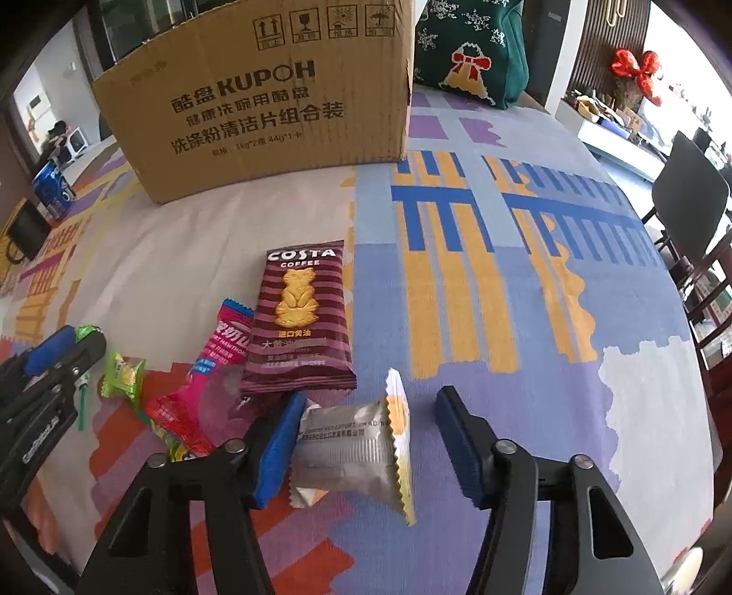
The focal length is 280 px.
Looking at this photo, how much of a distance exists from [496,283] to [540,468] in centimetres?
10.9

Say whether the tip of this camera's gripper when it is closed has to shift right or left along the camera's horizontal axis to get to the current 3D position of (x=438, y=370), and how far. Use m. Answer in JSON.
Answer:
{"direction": "right", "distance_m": 0.031}

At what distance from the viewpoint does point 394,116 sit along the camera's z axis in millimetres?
159

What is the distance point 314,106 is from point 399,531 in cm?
24.0

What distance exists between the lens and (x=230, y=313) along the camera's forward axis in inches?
5.00

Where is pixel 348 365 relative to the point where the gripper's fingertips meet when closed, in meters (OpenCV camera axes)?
(-0.009, -0.018, -0.027)

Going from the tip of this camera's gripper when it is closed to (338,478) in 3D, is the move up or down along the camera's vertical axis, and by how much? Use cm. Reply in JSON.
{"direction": "down", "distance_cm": 1.7}

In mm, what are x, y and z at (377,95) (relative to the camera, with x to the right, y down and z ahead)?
(4, -142, 142)

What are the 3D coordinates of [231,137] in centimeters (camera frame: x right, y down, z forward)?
(-10.0, -12.7, 15.4)

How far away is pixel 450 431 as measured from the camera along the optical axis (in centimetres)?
9.3

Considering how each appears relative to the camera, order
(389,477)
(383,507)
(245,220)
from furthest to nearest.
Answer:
(245,220) → (383,507) → (389,477)

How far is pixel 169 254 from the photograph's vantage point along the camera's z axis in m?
0.17

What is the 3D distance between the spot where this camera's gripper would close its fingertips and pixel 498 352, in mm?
66

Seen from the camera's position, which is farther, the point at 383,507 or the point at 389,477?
the point at 383,507

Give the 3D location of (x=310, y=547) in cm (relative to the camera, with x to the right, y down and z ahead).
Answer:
(-2.6, 10.2, 9.1)

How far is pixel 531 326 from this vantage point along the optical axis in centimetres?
13.6

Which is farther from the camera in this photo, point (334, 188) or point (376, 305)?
point (334, 188)

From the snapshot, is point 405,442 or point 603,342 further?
point 603,342

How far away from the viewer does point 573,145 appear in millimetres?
241

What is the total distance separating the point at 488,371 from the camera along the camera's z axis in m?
0.13

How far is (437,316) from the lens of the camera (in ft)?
0.46

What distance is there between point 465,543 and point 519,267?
154mm

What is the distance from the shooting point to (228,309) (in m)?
0.13

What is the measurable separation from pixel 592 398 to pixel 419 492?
10.7 cm

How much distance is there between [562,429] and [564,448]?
0.035 ft

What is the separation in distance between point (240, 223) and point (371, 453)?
170 mm

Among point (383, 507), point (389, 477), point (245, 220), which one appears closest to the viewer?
point (389, 477)
